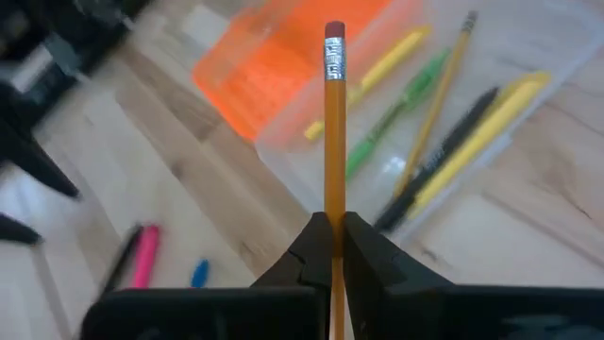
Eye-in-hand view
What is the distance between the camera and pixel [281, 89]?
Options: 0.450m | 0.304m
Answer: 0.304m
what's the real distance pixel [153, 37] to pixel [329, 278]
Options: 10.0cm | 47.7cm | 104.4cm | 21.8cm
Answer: 47.7cm
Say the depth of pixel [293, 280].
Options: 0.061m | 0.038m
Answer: 0.061m
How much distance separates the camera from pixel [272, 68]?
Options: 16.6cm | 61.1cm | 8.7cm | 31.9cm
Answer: 31.9cm
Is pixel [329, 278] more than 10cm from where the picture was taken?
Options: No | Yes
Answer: No
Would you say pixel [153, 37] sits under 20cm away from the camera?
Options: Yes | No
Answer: No
